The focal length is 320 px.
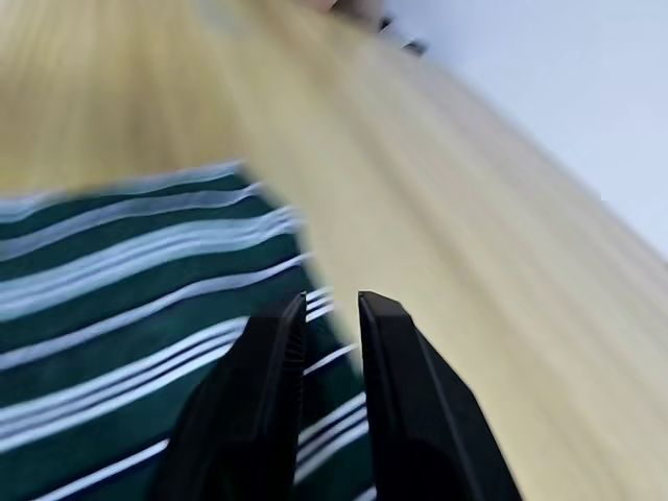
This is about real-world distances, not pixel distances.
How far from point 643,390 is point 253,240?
295mm

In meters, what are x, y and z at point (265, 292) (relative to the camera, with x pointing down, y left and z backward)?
(0.010, 0.030, -0.141)

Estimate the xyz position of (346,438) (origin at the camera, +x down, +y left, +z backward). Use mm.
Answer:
(62, -4, -116)

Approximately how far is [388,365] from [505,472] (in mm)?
25

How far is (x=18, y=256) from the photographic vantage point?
0.367 ft

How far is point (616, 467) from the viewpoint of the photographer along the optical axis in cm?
16.7

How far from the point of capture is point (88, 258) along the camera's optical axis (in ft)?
0.40

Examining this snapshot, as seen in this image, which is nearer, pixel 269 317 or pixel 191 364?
pixel 269 317

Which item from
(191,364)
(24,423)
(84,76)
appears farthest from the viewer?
(84,76)

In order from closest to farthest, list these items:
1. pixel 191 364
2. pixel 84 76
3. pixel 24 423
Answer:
pixel 24 423 < pixel 191 364 < pixel 84 76

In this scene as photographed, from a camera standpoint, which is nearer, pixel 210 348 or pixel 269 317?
pixel 269 317

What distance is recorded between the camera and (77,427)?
3.55 inches

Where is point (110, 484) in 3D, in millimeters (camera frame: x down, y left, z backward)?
(59, 61, -86)

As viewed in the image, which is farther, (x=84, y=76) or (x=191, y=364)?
(x=84, y=76)

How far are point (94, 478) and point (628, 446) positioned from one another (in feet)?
0.86

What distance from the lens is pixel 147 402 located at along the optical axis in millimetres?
101

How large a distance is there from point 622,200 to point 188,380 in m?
0.66

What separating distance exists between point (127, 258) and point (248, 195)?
0.235 feet

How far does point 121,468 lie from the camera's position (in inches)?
3.49

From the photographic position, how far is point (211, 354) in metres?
0.12

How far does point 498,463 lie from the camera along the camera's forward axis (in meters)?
0.05

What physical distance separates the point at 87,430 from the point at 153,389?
0.02 metres

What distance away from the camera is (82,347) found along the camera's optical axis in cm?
10.3
